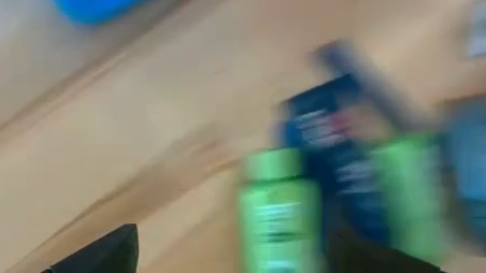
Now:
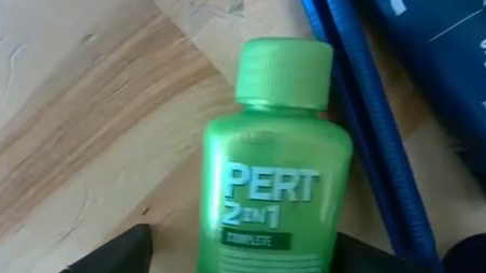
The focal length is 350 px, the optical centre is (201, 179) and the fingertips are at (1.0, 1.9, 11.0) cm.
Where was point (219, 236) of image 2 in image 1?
[259, 239]
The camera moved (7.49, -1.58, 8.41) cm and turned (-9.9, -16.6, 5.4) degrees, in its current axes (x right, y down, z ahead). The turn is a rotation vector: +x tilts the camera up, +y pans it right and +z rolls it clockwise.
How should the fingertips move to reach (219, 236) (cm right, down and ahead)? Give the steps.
In image 1: (259, 239)
Lens distortion: small
Without the rotation = (259, 239) rotated by (9.9, 16.6, -5.4) degrees = (373, 169)
Disparity in x = 373 - 219 = 154 px
Pixels from centre = 373 - 201 = 172 px
Depth = (focal length · move right - pixels from centre · move ahead) / disparity = (350 · 7.49 - 172 · 8.41) / 154 = (2621.5 - 1446.52) / 154 = 1174.98 / 154 = 7.6 cm
Right of the camera = (x - centre x) · depth / focal length = (219 - 201) · 7.6 / 350 = 0.4 cm
Down from the camera = (y - centre y) · depth / focal length = (236 - 179) · 7.6 / 350 = 1.2 cm
From the fingertips = (right, down, depth) - fingertips = (0.4, 1.2, 7.6) - (1.0, 1.9, 11.0) = (-0.6, -0.7, -3.4) cm
Would closing now pinch that exact spot? maybe
